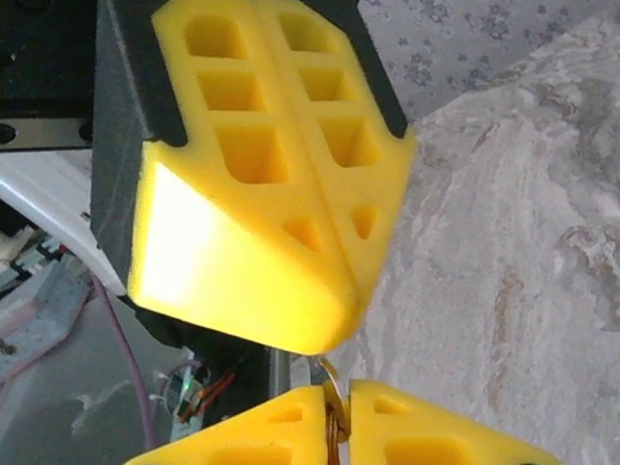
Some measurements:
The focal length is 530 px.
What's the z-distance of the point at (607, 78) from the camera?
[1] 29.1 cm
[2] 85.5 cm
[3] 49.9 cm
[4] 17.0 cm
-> [3]
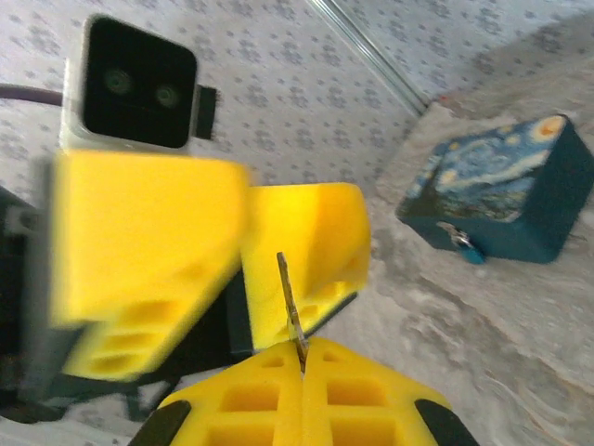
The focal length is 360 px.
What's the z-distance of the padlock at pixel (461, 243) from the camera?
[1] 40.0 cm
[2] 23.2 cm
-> [1]
